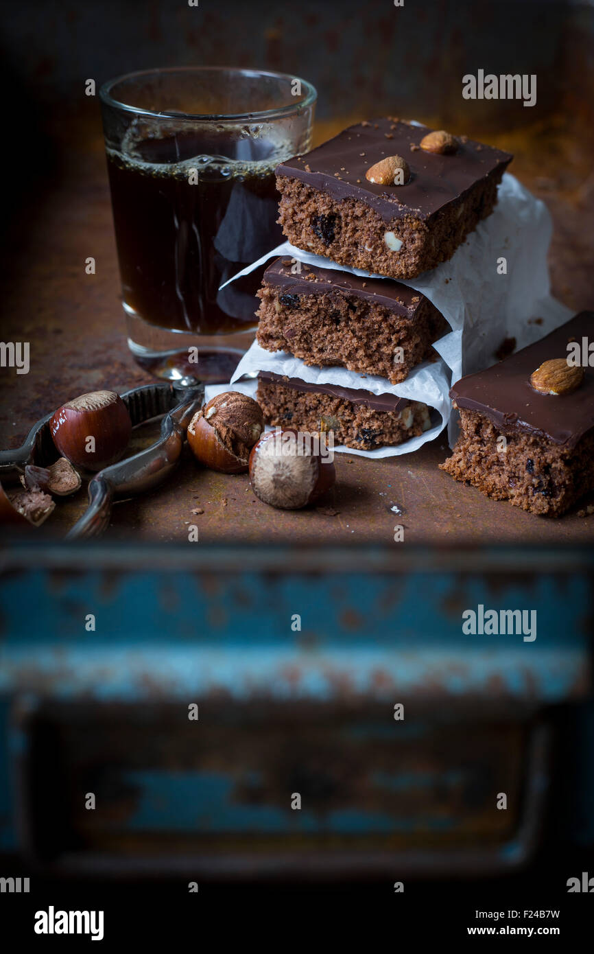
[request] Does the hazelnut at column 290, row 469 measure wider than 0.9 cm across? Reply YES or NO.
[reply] YES.
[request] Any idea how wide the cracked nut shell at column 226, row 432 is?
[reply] 2.3 cm.
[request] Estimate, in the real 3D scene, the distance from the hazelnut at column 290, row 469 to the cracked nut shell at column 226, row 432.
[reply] 2.6 cm.
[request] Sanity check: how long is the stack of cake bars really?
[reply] 9.3 cm.
